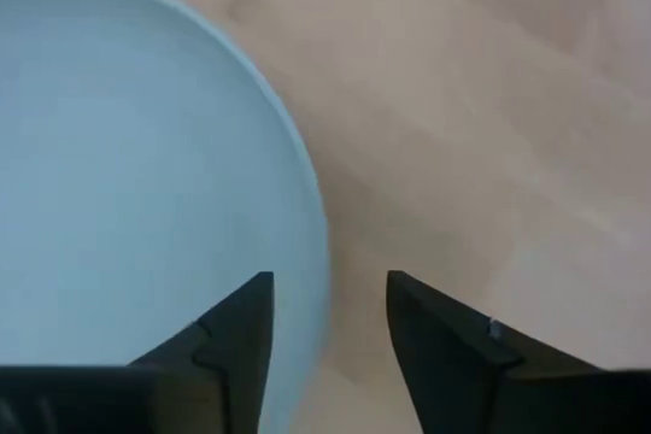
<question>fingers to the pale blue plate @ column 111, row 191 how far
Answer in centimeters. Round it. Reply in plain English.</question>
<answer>About 9 centimeters straight-line.</answer>
